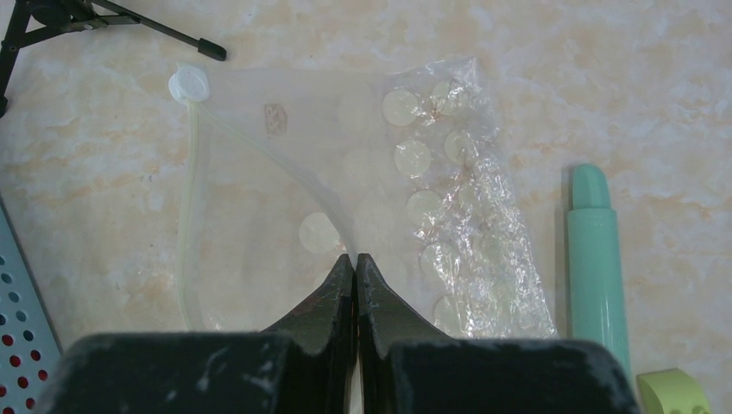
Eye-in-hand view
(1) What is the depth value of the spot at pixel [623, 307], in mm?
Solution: roughly 255 millimetres
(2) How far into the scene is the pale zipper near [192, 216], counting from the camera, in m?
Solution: roughly 0.294 metres
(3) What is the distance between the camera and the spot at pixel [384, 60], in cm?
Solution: roughly 31.1 centimetres
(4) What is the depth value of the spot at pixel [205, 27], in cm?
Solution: roughly 31.5 centimetres
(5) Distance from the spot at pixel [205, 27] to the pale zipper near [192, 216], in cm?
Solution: roughly 16.2 centimetres
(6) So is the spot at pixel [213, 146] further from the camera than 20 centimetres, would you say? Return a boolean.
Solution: true
